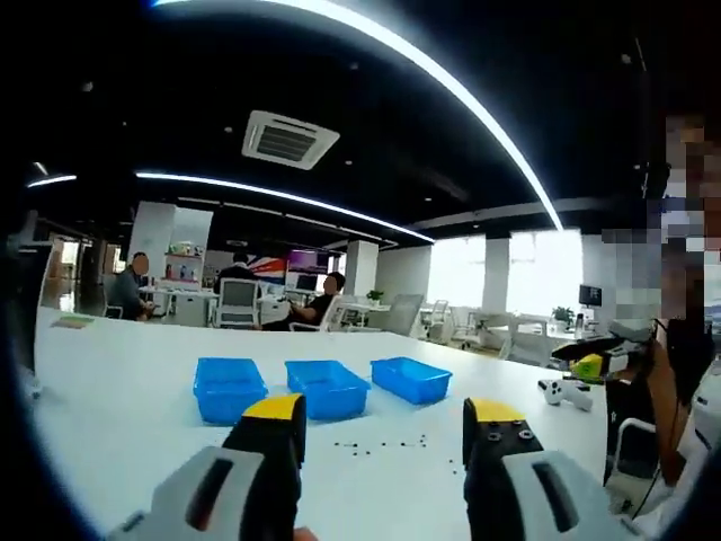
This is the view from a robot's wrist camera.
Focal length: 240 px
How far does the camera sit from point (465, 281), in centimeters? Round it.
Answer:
Roughly 472cm from the viewpoint.
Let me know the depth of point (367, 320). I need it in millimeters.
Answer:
Roughly 4124mm from the viewpoint.
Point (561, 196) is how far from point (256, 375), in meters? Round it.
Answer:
Approximately 4.08m.
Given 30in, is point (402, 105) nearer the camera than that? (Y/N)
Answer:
N.
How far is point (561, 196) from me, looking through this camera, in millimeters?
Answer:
Point (561, 196) sits about 2604mm away.
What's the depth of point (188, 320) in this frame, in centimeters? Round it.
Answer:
Looks like 232cm.
